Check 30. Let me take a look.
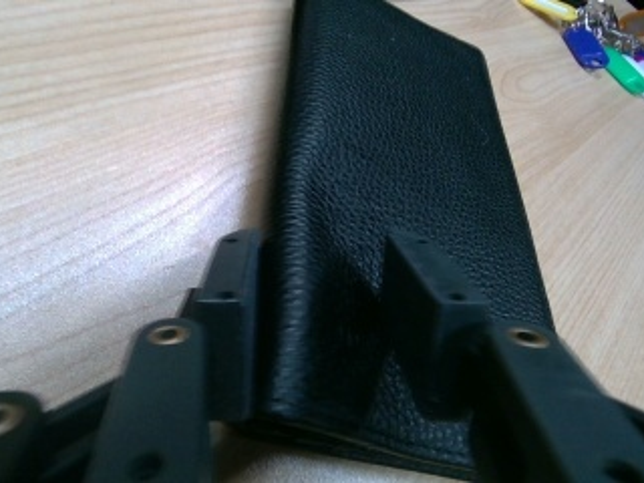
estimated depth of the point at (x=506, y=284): 0.142 metres
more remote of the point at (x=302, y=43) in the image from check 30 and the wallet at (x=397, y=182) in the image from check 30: The point at (x=302, y=43) in the image from check 30
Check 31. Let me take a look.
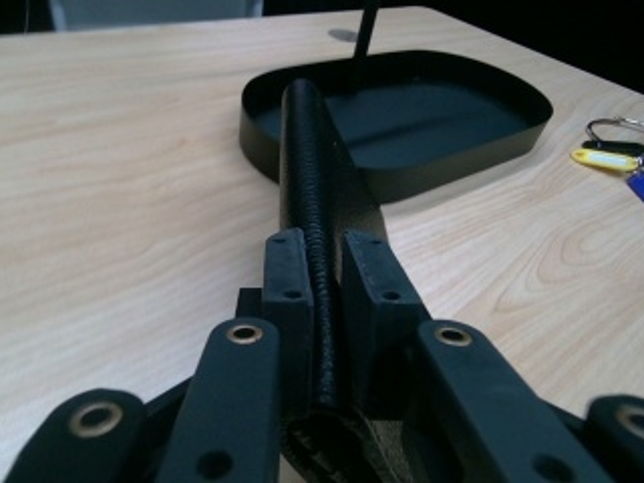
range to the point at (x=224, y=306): 0.210 metres
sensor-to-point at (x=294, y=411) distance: 0.081 metres
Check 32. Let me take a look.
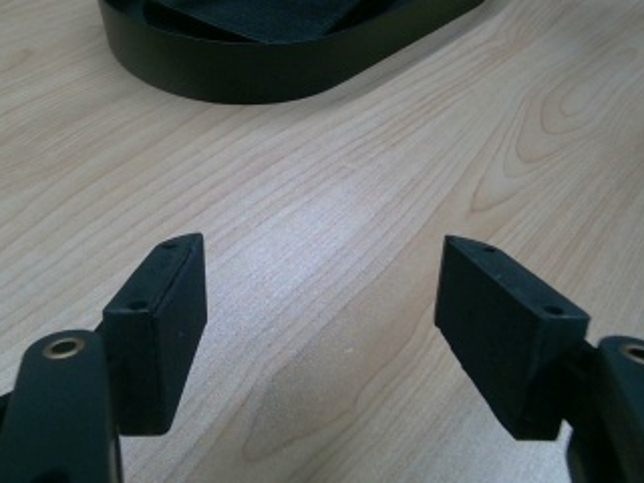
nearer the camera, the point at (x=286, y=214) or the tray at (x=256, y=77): The point at (x=286, y=214)
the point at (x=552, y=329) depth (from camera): 0.070 metres
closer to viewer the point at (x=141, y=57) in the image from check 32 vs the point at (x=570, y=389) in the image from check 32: The point at (x=570, y=389) in the image from check 32
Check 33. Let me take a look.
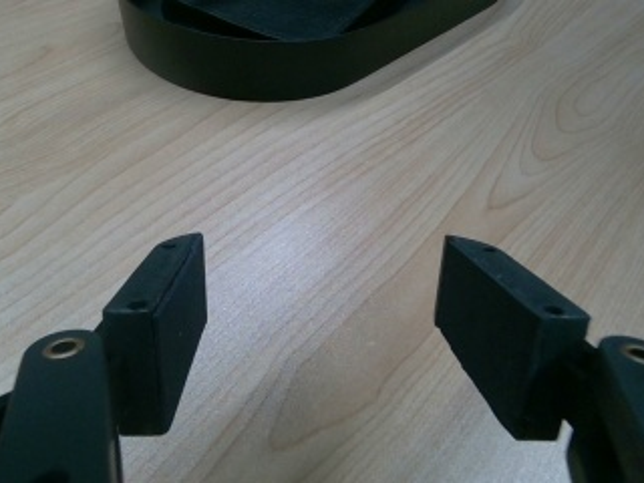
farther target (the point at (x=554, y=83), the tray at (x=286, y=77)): The point at (x=554, y=83)
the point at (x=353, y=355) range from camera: 0.139 metres
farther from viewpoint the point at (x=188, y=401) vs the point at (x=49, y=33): The point at (x=49, y=33)
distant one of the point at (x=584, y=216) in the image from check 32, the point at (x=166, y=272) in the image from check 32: The point at (x=584, y=216) in the image from check 32
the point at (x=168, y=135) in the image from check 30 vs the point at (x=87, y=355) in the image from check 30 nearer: The point at (x=87, y=355) in the image from check 30
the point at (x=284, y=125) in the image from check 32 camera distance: 0.203 metres
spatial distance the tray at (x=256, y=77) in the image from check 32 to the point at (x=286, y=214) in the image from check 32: 0.073 metres
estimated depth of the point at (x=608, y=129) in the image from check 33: 0.235 metres
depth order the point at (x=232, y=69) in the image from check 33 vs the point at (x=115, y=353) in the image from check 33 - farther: The point at (x=232, y=69) in the image from check 33
